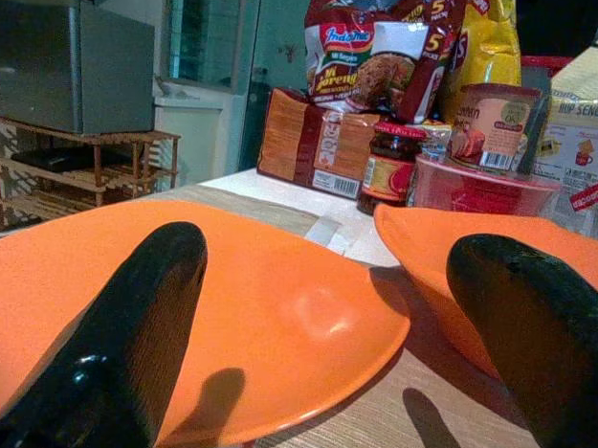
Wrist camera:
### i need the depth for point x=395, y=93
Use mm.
471 mm

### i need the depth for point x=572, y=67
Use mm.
413 mm

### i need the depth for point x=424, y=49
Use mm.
442 mm

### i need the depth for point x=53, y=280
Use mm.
208 mm

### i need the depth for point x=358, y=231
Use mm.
404 mm

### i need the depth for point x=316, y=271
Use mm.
256 mm

